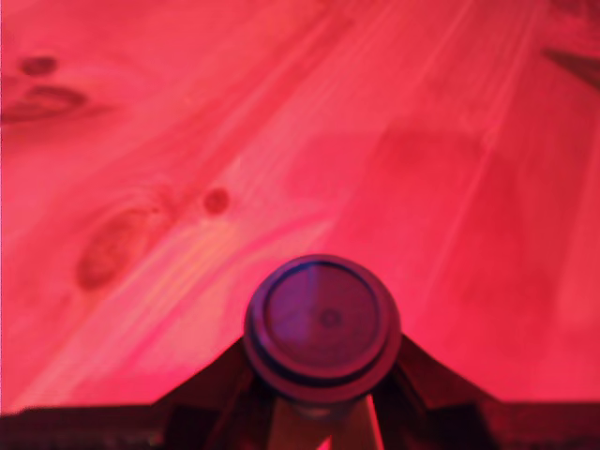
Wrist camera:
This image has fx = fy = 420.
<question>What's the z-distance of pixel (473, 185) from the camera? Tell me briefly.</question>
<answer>The camera's distance to pixel (473, 185) comes out to 18.8 centimetres.</answer>
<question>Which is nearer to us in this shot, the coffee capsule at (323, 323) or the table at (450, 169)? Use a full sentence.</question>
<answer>Of the two, the coffee capsule at (323, 323) and the table at (450, 169), the one nearest the camera is the coffee capsule.</answer>
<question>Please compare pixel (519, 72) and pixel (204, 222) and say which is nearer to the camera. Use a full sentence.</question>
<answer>Between pixel (519, 72) and pixel (204, 222), the lens is nearest to pixel (204, 222).</answer>
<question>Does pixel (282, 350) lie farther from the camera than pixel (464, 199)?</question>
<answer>Nope</answer>
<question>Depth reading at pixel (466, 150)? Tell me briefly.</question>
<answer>Pixel (466, 150) sits 19.9 centimetres from the camera.</answer>
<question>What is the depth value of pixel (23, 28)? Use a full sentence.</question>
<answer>Seen from the camera, pixel (23, 28) lies at a depth of 20.6 centimetres.</answer>
